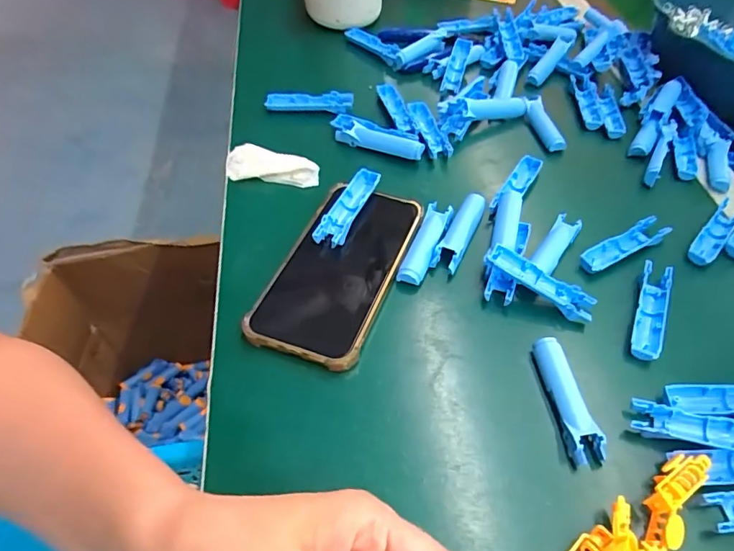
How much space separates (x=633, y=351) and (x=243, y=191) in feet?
1.032

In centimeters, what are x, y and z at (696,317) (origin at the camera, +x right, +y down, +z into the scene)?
(23.3, 3.0, 32.5)

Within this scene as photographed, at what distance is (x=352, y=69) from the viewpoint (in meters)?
0.579

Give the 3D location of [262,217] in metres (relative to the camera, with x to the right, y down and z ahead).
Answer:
(-0.080, -0.044, 0.401)

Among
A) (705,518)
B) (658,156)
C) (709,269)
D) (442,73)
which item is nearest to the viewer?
(705,518)

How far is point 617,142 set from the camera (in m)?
0.445

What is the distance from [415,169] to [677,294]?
23.0cm

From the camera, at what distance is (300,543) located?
174mm

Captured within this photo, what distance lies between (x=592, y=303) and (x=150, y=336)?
80.3 cm

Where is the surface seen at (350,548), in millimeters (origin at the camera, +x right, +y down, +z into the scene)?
(-5, 98, 175)

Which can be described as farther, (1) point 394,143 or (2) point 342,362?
(1) point 394,143

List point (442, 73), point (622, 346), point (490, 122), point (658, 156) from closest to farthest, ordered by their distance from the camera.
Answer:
point (622, 346) → point (658, 156) → point (490, 122) → point (442, 73)

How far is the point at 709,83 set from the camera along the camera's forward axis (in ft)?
1.575

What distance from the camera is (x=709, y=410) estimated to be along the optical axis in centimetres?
26.5

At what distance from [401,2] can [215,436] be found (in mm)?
621

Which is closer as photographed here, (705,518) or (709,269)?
(705,518)

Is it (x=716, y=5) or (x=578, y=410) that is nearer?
(x=578, y=410)

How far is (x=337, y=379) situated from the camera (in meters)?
0.305

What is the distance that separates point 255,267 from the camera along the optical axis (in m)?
0.356

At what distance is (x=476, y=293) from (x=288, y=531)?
204mm

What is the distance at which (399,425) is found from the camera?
0.910 feet

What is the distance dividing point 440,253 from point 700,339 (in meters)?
0.189

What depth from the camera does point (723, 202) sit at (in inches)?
14.81
